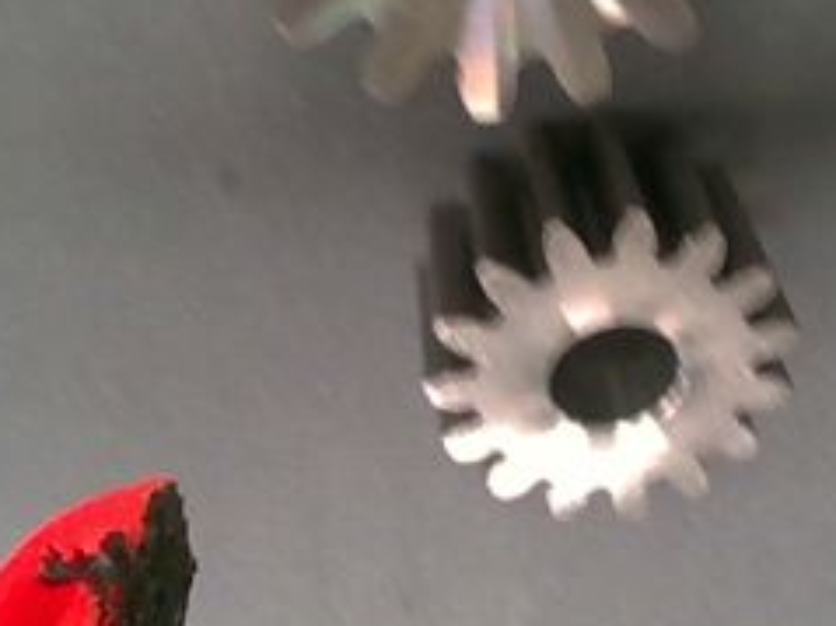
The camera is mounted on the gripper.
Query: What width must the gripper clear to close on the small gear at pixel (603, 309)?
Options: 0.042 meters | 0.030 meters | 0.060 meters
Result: 0.042 meters
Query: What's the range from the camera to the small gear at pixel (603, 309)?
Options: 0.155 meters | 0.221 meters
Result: 0.155 meters
